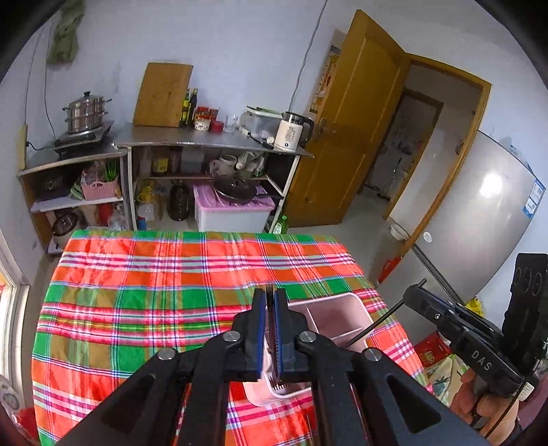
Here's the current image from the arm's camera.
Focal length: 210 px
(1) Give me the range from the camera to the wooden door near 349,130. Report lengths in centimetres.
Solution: From the viewpoint of this photo, the wooden door near 349,130 is 140.2 cm away.
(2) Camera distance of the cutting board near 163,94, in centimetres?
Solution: The cutting board near 163,94 is at a depth of 95.4 cm.
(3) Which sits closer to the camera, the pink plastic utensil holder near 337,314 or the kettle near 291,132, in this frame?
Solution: Out of the pink plastic utensil holder near 337,314 and the kettle near 291,132, closest to the camera is the pink plastic utensil holder.
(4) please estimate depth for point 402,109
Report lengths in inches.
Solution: The camera is separated from point 402,109 by 95.9 in.
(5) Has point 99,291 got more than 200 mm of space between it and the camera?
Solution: yes
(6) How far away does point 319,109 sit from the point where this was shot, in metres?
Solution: Along the camera's viewing axis, point 319,109 is 1.223 m out.
